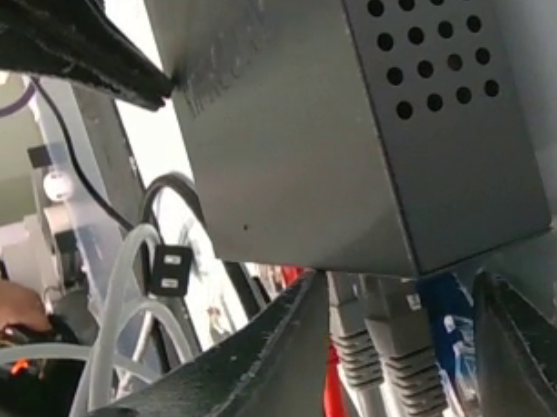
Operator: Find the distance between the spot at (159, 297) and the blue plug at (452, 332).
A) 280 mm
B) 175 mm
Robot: A
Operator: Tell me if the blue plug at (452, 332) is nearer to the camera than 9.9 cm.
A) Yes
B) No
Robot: B
